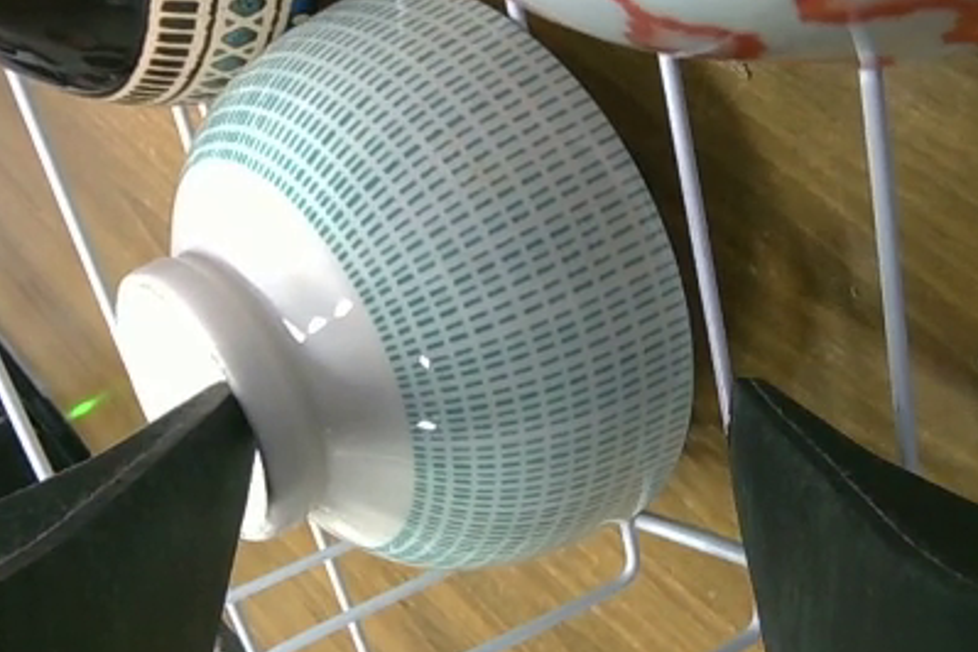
Operator: Can I get the width of the bowl seen at (420, 268)? No need to be exact.
Robot: 0.07m.
Operator: Give the depth of the bowl seen at (420, 268) relative to the camera. No need to be exact.
Robot: 0.14m.
